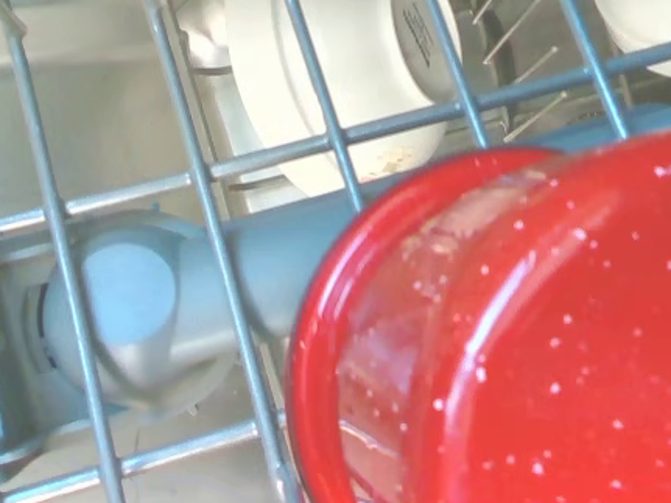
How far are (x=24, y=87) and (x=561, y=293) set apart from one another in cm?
15.4

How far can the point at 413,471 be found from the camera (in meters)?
0.10

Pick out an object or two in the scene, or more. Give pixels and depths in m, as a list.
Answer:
- white cup (338, 39): 0.434 m

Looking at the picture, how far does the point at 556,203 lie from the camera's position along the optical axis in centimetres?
10.2

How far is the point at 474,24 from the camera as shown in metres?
0.56

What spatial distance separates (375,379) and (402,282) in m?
0.01

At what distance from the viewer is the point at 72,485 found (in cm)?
18.7

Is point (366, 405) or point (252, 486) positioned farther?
point (252, 486)

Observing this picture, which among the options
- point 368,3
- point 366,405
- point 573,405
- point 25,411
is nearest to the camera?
point 573,405

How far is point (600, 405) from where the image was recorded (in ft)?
0.33

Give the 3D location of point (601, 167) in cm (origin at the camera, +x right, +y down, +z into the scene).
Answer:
(3.0, -0.9, 10.3)

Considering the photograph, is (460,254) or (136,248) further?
(136,248)

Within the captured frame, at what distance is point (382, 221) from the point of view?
164 mm

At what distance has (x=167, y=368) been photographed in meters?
0.20

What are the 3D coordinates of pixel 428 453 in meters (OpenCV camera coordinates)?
(0.010, 0.021, 0.099)

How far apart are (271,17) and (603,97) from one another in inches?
9.60

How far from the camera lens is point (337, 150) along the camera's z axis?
0.21 meters

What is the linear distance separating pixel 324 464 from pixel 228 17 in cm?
32.6
